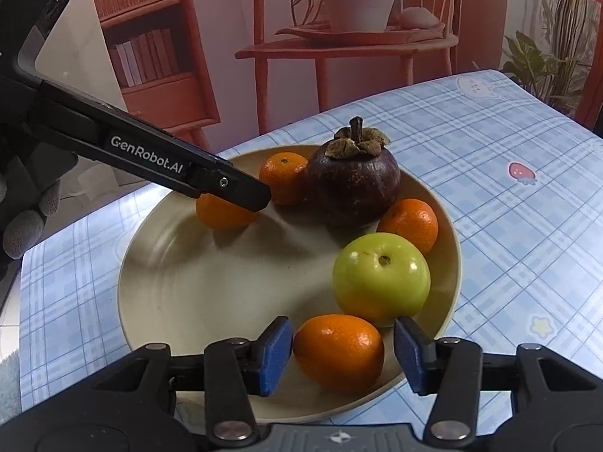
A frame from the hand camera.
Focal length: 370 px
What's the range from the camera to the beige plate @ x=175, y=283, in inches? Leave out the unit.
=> 8.0
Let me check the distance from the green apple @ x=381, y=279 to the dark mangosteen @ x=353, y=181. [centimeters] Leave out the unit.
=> 6.4
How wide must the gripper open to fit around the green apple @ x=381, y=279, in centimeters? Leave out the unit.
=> 4.4
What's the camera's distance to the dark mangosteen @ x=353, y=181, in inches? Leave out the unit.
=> 7.9
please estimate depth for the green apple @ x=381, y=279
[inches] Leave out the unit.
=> 6.2
